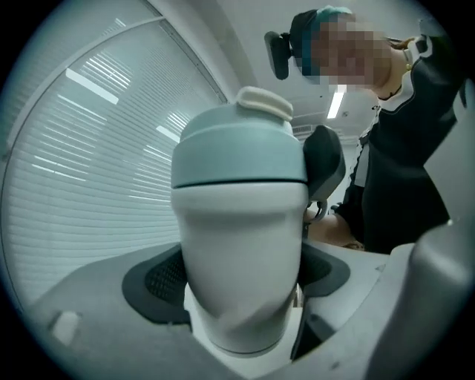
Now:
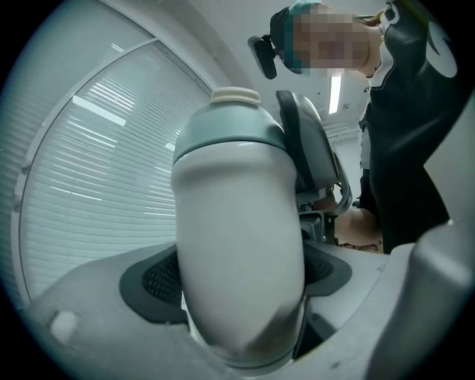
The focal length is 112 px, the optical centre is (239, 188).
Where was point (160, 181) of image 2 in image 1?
[148, 164]
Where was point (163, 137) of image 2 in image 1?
[155, 119]
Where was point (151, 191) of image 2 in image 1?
[138, 174]
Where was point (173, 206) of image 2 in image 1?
[159, 191]
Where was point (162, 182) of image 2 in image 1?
[150, 165]
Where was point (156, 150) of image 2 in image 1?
[147, 131]
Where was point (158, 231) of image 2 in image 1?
[142, 216]
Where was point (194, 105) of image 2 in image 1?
[192, 88]
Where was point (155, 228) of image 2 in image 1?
[139, 213]
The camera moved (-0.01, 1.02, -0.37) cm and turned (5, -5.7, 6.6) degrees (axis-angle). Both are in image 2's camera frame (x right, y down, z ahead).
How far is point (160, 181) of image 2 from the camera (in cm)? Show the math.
In image 1: (148, 164)
Lens distortion: too large to triangulate
Depth ≈ 41.9 cm
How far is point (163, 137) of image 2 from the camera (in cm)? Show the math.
In image 1: (155, 119)
Lens distortion: too large to triangulate
Depth ≈ 45.8 cm
